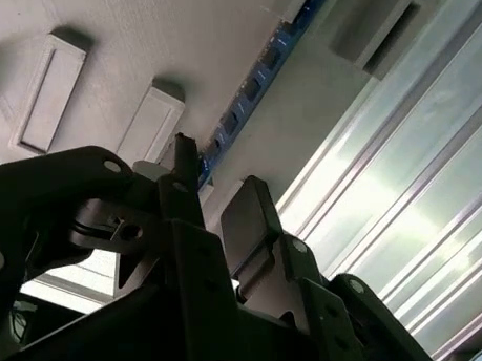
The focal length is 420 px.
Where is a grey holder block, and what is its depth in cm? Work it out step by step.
Pixel: (62, 59)
Edge pixels: (30, 88), (67, 101)
Span in the image = √((67 − 30)² + (101 − 88)²) = 39 px
Physical span ≈ 1.7 cm
Distance from the camera = focal length × physical span / span in the image = 420 × 1.7 / 39 = 18.3 cm
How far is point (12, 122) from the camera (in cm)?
19.9
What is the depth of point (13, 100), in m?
0.194
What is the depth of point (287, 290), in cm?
10.7
